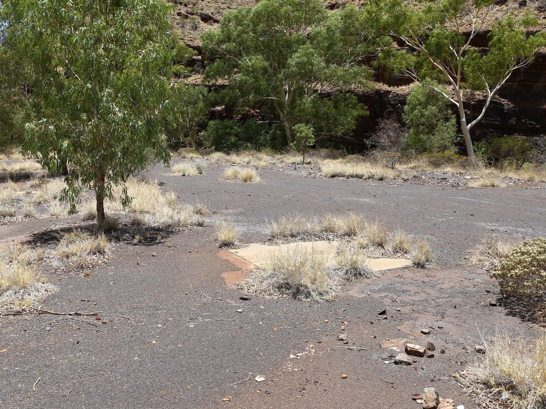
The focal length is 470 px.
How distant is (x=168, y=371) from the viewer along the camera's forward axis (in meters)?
4.10

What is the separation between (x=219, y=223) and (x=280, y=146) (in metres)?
24.2

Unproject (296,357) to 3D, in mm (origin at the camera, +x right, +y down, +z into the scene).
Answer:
(211, 1407, 4376)

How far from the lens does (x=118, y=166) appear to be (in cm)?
895

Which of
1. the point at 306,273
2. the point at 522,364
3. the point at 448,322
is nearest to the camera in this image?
the point at 522,364

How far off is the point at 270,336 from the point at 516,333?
2.44 metres

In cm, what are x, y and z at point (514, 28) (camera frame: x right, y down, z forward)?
(1220, -891, 2406)

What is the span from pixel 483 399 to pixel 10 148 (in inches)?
1519

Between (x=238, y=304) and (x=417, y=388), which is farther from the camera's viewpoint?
(x=238, y=304)

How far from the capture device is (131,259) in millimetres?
7692

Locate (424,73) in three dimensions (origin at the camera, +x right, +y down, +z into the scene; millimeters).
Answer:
(8105, -6999, 25456)

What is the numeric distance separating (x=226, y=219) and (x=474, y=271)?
18.1ft

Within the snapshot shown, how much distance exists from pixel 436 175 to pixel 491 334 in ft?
52.9

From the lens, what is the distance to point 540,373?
11.3 ft

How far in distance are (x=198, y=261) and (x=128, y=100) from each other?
3.54 m

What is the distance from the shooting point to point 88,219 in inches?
410

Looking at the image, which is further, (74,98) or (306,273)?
(74,98)

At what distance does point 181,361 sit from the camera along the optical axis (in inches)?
169

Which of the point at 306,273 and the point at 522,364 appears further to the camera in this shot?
the point at 306,273

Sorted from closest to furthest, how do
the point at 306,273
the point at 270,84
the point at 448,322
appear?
the point at 448,322 < the point at 306,273 < the point at 270,84

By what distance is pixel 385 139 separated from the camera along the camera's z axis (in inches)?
1010

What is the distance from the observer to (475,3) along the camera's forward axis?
2217 cm

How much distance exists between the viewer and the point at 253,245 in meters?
8.49
